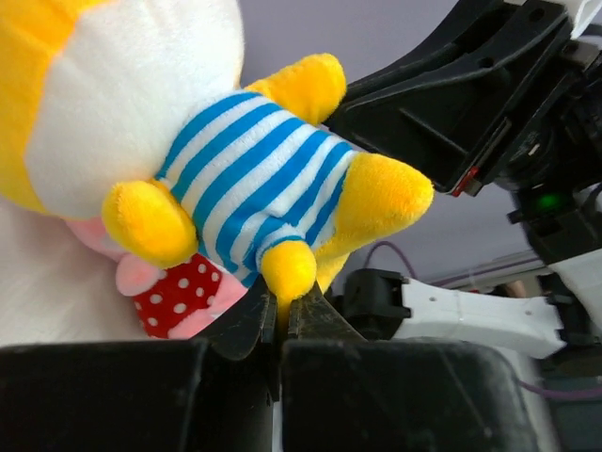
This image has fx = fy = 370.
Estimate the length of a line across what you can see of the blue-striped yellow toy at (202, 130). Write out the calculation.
True size ≈ 9.0 cm
Endpoints: (147, 259), (243, 38)
Size in the image = √((243 - 147)² + (259 - 38)²) = 241 px
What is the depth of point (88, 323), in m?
0.29
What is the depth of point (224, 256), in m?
0.13
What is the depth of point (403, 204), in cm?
11.9
